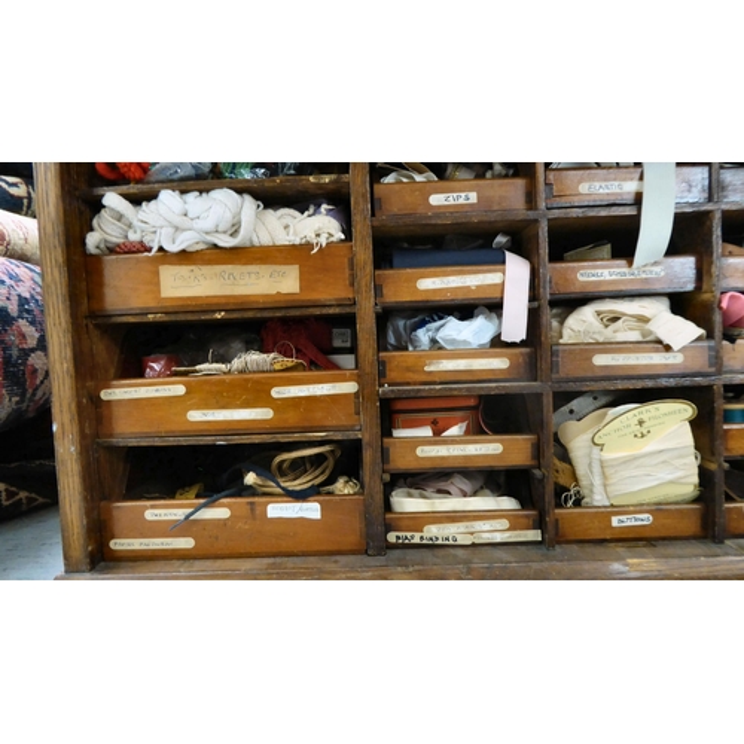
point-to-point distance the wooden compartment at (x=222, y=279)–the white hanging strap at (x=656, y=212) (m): 0.571
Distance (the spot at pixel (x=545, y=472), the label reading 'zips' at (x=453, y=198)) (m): 0.383
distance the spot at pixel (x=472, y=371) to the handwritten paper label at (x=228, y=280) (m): 0.345
